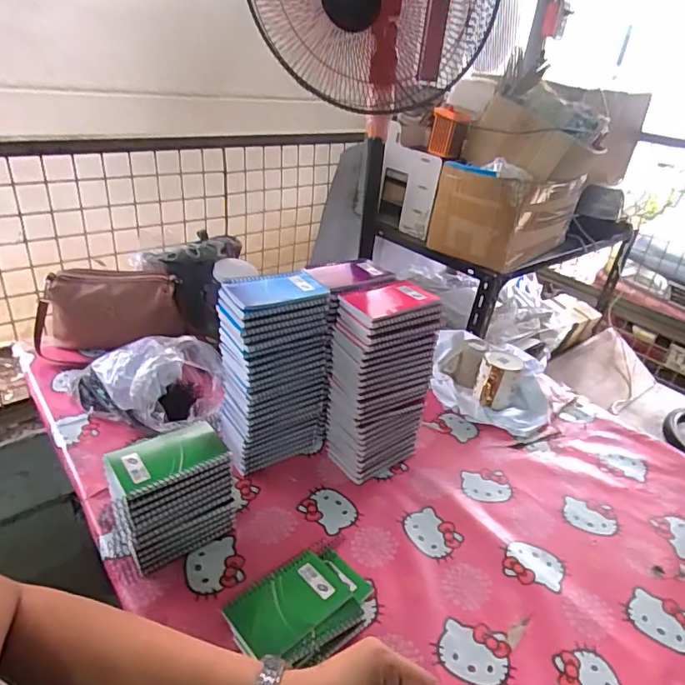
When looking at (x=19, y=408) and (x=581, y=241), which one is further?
(x=581, y=241)

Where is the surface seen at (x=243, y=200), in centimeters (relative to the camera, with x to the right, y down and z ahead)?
(-24.6, -35.3, 123.8)

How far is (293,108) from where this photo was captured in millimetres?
2507

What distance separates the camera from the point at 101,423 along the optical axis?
0.838m

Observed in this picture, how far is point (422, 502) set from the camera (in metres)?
0.762

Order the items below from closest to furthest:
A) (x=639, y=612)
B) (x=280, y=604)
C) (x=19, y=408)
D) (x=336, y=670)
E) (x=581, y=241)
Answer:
(x=336, y=670) < (x=280, y=604) < (x=639, y=612) < (x=19, y=408) < (x=581, y=241)

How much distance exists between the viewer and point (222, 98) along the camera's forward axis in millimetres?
2429

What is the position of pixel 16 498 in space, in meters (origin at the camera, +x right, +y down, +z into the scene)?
(-0.732, 0.350, 1.117)

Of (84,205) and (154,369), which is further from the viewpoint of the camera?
(84,205)

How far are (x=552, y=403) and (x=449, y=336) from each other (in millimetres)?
263

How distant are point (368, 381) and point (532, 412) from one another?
16.83 inches

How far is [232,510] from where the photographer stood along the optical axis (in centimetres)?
66.1

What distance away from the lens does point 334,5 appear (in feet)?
2.396

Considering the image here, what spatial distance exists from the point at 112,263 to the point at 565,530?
39.52 inches

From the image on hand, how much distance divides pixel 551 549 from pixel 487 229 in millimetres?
700

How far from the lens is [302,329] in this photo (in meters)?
0.708

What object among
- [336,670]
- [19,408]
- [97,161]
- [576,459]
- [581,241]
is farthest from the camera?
[581,241]

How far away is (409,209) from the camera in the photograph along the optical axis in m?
1.329

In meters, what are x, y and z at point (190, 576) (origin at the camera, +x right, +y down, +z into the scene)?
(-0.190, 0.292, 0.621)

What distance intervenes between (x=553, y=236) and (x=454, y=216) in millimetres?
305

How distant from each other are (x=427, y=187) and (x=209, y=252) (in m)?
0.586

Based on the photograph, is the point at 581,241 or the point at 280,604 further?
the point at 581,241

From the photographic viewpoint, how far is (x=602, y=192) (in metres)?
1.495
